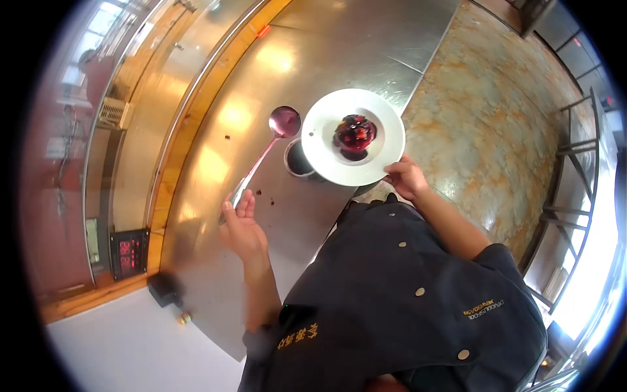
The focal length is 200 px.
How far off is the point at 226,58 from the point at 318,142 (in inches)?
32.93

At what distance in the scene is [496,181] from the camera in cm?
125.7

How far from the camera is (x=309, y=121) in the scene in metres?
0.49

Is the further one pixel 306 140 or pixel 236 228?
pixel 306 140

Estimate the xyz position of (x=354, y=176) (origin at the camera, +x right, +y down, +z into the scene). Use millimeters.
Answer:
(69, -53, 479)

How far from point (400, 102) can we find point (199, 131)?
39.71 inches

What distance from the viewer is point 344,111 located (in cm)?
47.5

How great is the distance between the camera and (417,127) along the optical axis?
56.91 inches

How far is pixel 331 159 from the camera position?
490 millimetres

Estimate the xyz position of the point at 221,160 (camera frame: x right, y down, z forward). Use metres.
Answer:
(-0.518, -0.188, 0.882)

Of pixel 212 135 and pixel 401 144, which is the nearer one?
pixel 401 144

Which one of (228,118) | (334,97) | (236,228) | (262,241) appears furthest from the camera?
(228,118)

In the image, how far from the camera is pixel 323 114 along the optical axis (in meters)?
0.48

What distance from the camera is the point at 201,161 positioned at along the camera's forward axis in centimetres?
90.5

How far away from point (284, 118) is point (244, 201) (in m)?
0.19

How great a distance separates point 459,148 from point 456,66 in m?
0.77

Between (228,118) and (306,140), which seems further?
(228,118)

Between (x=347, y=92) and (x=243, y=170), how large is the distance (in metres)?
0.62

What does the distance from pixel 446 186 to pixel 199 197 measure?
168.7 cm

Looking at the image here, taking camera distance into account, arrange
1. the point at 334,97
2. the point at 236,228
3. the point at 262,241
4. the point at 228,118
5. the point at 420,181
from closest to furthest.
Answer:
the point at 236,228 < the point at 262,241 < the point at 420,181 < the point at 334,97 < the point at 228,118

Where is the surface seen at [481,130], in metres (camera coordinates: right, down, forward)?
(1.324, -0.587, 1.259)

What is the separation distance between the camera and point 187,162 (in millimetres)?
933

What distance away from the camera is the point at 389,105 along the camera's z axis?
1.473 feet
